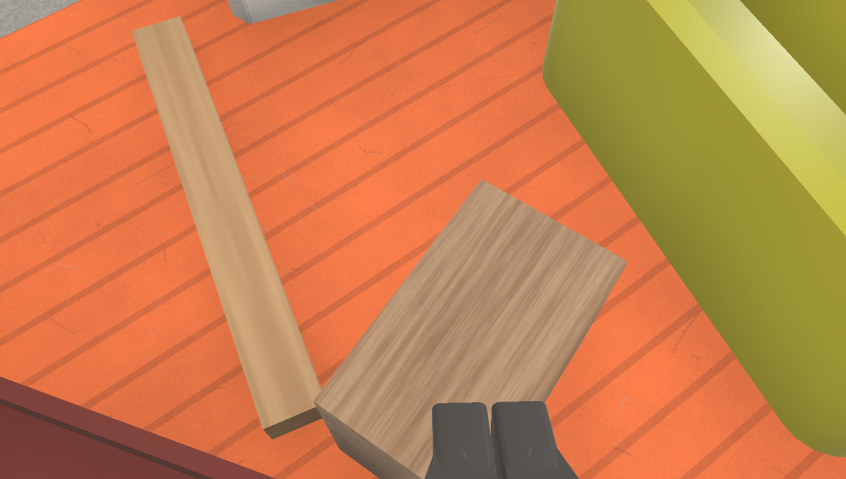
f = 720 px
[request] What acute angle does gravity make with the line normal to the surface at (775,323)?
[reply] about 90°
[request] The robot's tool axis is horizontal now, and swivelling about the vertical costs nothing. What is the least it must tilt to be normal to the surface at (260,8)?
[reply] about 20°
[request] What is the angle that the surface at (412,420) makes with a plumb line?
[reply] about 90°
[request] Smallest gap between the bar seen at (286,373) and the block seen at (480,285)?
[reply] about 0.7 cm
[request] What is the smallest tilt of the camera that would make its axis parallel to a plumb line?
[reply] about 27°
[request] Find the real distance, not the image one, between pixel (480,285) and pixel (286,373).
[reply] about 5.8 cm
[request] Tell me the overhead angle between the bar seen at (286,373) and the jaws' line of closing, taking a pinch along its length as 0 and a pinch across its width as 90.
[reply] about 68°
